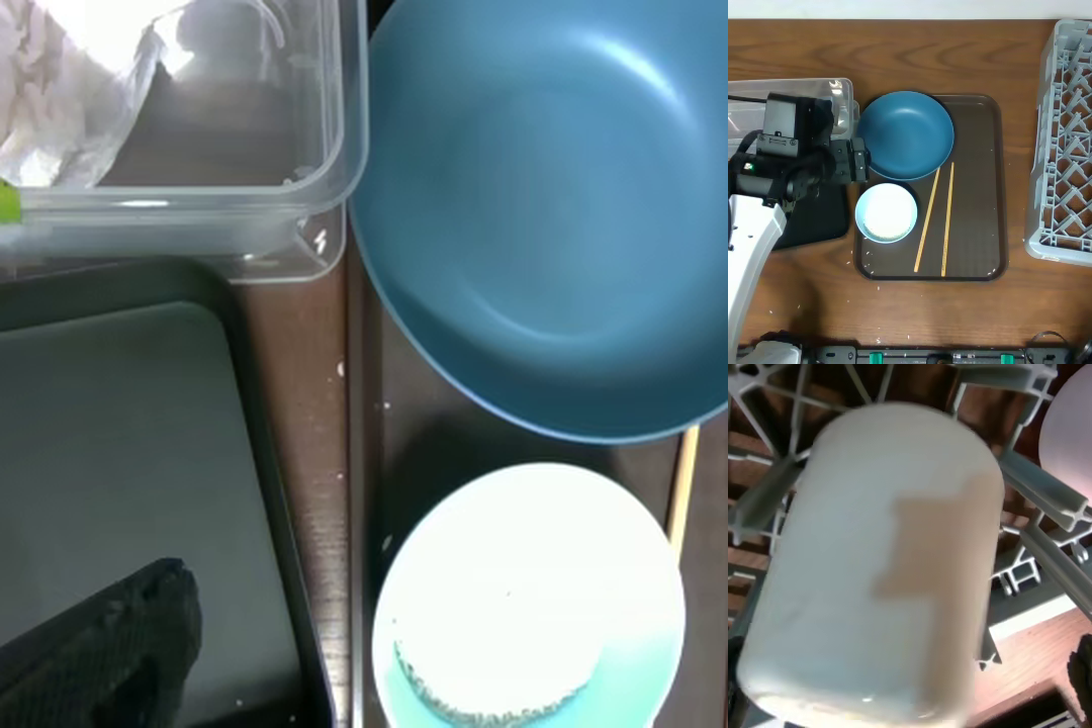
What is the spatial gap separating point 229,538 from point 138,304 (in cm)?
9.5

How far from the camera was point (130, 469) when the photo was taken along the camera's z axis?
26.2 cm

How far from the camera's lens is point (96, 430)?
0.858 feet

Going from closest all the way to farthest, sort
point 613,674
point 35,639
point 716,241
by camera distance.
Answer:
point 35,639 → point 613,674 → point 716,241

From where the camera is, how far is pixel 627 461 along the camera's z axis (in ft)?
0.934

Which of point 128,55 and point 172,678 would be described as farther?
point 128,55

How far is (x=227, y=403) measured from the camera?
0.268m

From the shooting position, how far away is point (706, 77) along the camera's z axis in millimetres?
268

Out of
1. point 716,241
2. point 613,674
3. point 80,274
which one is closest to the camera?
point 80,274

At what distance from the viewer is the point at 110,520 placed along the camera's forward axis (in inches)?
10.25

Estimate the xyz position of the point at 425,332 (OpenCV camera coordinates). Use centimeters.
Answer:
(2.4, -1.2, 25.1)

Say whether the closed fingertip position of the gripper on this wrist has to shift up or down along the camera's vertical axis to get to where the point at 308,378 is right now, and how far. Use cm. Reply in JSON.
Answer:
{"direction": "up", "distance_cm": 2.8}

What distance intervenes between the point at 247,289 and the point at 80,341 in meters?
0.062

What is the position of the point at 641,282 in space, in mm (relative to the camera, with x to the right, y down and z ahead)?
(129, -38, 288)

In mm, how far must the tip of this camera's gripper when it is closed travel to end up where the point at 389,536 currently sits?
181

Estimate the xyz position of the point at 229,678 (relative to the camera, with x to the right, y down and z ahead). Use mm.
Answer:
(-50, 121, 262)

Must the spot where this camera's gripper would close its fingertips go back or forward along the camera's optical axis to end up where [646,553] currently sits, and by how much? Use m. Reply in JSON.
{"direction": "forward", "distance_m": 0.148}

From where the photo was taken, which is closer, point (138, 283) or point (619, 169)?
point (138, 283)

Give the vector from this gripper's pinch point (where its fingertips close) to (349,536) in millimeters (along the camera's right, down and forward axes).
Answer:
(-21, 36, 177)

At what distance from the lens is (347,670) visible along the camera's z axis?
268mm

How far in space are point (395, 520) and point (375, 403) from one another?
4.9 centimetres

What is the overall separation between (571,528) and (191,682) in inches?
6.20

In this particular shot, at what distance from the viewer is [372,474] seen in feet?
0.892

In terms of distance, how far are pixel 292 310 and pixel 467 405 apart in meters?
0.082

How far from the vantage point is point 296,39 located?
266mm

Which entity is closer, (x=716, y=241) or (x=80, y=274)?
(x=80, y=274)

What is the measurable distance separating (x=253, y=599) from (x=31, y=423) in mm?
104
